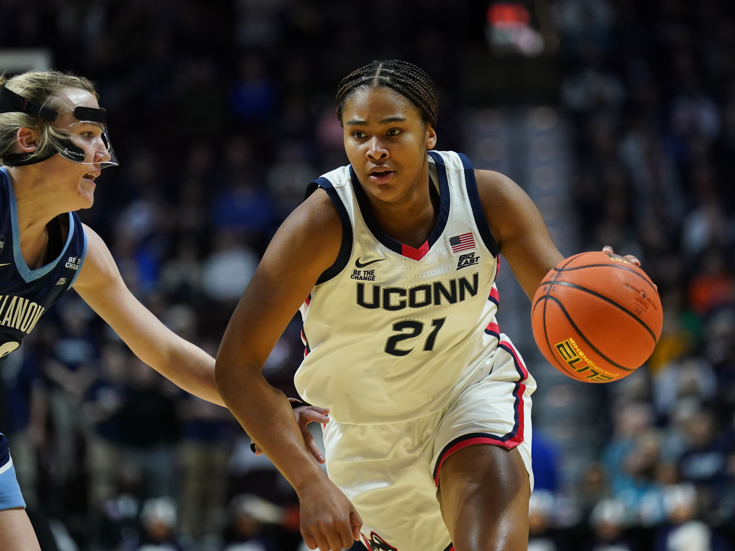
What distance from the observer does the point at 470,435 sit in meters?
6.83

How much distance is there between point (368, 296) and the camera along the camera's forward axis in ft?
22.2

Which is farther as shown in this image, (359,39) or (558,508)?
(359,39)

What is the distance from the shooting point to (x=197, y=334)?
1978 centimetres

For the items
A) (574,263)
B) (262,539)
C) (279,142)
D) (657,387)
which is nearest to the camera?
(574,263)

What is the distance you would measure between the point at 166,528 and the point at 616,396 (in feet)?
18.1

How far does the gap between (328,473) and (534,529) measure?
24.7 ft

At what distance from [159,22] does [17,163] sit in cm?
1945

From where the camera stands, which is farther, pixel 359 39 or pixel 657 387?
pixel 359 39

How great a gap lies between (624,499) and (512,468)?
1001 centimetres

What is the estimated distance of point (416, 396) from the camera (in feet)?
23.3

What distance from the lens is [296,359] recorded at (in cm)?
1920

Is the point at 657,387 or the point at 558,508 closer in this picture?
the point at 558,508

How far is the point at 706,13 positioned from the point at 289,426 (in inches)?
830

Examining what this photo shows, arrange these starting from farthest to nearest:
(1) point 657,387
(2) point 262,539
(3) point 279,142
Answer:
(3) point 279,142 > (1) point 657,387 > (2) point 262,539

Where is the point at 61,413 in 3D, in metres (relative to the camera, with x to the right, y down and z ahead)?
(-2.86, 1.29, 18.02)

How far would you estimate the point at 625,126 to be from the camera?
80.3 feet

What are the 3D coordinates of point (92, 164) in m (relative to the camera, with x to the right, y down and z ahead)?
(-0.96, -0.38, 6.71)

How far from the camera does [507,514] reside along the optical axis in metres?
6.34

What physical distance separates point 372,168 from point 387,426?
1.22 m

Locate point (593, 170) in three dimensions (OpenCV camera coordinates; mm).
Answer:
(2733, -1271, 23414)

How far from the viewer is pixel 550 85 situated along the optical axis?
85.9ft

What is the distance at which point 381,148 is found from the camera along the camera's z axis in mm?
6419
